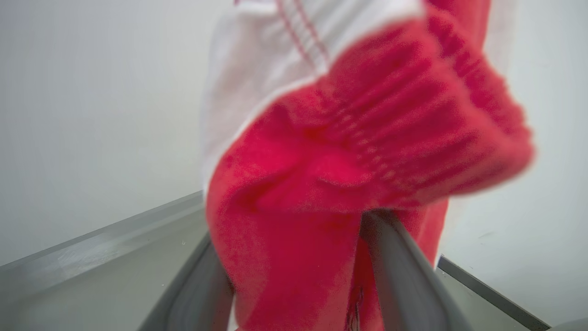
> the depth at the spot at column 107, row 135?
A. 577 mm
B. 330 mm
A
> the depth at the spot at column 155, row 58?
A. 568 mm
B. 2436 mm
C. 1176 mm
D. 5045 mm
A
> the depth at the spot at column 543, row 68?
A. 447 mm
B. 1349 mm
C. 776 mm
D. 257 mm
A
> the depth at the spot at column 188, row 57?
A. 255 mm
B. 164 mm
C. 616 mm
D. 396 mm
C
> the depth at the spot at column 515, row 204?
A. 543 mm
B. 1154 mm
A
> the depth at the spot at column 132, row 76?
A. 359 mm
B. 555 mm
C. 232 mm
B
